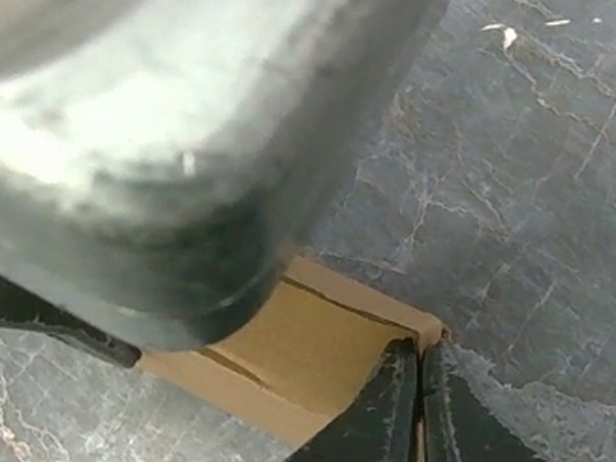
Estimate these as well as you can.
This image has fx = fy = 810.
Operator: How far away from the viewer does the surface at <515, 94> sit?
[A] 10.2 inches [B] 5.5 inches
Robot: [A]
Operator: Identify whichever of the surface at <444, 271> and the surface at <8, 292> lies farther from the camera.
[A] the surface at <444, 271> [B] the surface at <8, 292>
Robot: [A]
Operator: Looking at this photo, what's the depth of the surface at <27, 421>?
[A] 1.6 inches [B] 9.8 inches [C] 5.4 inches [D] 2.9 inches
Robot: [B]
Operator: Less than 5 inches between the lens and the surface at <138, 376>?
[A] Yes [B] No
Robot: [B]
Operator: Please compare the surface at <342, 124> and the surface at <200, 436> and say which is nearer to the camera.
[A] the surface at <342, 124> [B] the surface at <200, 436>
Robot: [A]
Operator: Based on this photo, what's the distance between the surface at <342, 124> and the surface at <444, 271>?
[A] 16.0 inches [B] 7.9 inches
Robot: [B]
